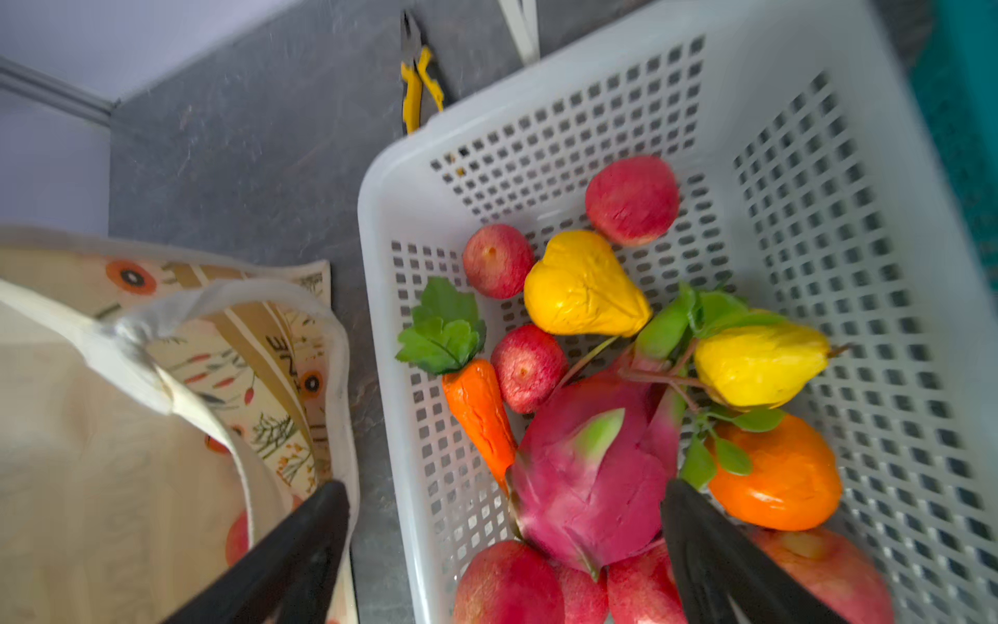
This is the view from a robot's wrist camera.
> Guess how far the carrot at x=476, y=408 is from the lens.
Roughly 8.6 inches from the viewpoint.
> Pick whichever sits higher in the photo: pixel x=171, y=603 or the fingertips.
The fingertips are higher in the photo.
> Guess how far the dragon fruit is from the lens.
Roughly 6.8 inches from the viewpoint.
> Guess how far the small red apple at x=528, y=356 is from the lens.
Roughly 9.1 inches from the viewpoint.
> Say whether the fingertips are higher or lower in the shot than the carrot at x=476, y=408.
In the shot, the fingertips appear lower than the carrot at x=476, y=408.
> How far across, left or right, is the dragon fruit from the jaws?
Close to 1.8 inches to the right.
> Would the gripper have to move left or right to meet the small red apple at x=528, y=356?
I'd say right.
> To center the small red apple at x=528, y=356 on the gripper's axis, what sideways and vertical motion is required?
Shift 0.7 inches to the right and 1.9 inches down.
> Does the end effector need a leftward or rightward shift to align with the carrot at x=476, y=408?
Hmm, left.
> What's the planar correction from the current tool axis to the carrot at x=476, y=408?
Aligning the claw with the carrot at x=476, y=408 in gripper coordinates takes 0.6 inches to the left and 2.7 inches down.
